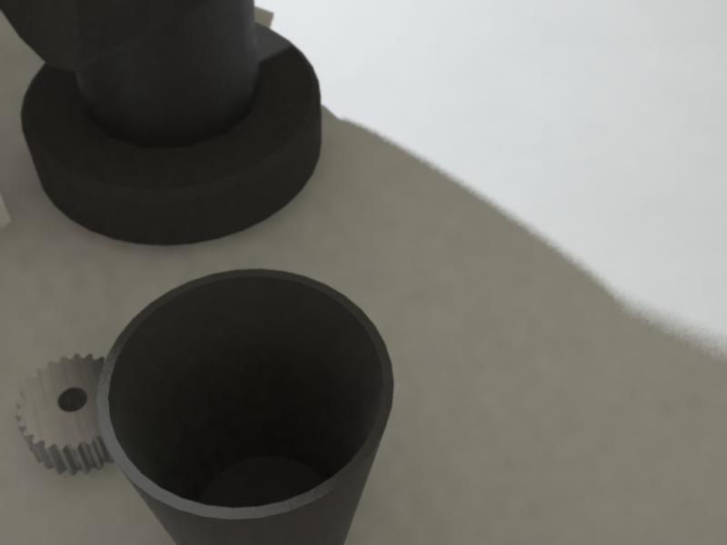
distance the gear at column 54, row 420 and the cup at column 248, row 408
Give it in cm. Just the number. 7.1
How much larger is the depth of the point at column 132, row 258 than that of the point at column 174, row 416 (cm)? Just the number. 10.7
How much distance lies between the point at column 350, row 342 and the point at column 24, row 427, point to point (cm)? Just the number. 13.1
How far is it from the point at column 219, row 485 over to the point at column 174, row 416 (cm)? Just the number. 4.7
